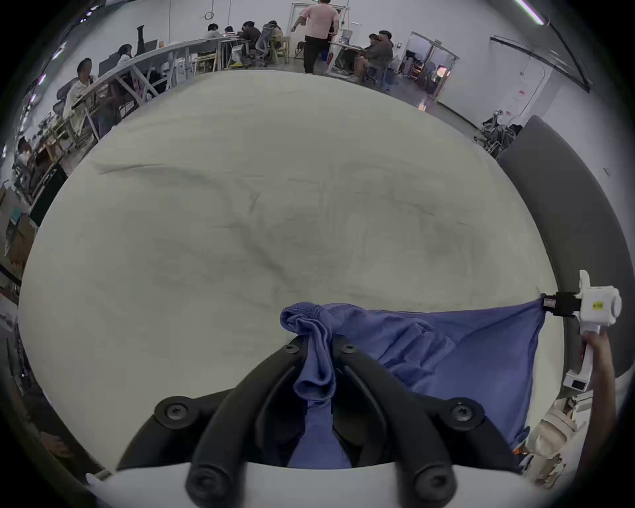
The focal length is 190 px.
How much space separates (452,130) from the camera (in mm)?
704

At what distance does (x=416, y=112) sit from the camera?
66.9cm

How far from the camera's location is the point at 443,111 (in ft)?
12.117

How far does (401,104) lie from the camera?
0.669 meters

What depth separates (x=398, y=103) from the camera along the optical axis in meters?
0.670
